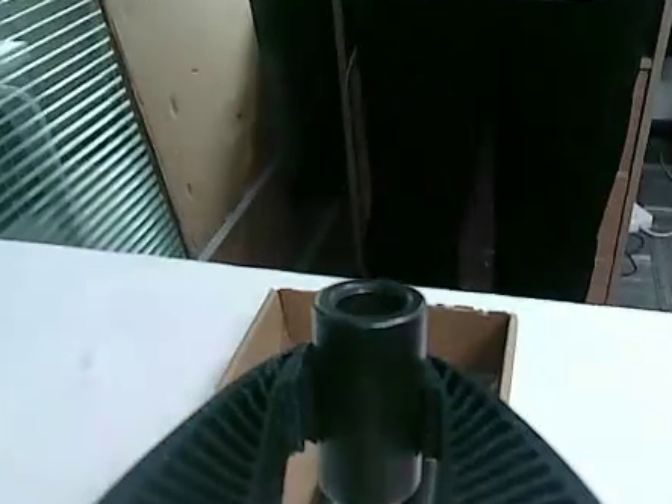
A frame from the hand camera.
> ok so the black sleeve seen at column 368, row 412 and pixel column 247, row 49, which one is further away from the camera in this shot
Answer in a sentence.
Given the black sleeve seen at column 368, row 412 and pixel column 247, row 49, the farther one from the lens is pixel column 247, row 49.
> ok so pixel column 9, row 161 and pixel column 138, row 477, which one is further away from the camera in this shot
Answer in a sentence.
Given pixel column 9, row 161 and pixel column 138, row 477, the farther one from the lens is pixel column 9, row 161.
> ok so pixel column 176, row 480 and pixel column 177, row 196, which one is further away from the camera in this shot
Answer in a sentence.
Given pixel column 176, row 480 and pixel column 177, row 196, the farther one from the lens is pixel column 177, row 196.
